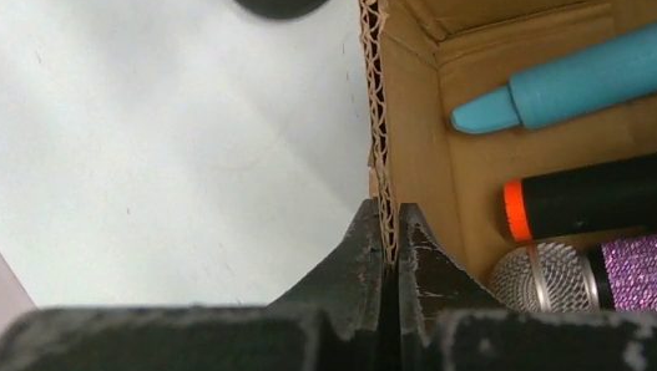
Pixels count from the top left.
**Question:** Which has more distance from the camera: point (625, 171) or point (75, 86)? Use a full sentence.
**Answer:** Depth comparison of point (75, 86) and point (625, 171): the farther is point (75, 86).

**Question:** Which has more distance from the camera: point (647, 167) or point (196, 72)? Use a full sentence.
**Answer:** Depth comparison of point (196, 72) and point (647, 167): the farther is point (196, 72).

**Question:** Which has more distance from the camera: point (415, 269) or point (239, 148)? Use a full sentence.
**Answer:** Depth comparison of point (239, 148) and point (415, 269): the farther is point (239, 148).

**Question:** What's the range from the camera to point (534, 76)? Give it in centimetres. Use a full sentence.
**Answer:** Point (534, 76) is at a depth of 26.2 cm.

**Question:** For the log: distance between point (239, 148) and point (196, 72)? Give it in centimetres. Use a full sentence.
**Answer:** Going straight from point (239, 148) to point (196, 72) covers 7.1 cm.

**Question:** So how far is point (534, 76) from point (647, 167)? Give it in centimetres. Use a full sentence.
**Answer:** A straight line from point (534, 76) to point (647, 167) would be 7.1 cm long.

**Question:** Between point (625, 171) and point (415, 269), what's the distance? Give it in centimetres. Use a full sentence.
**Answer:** The Euclidean distance from point (625, 171) to point (415, 269) measures 19.9 cm.

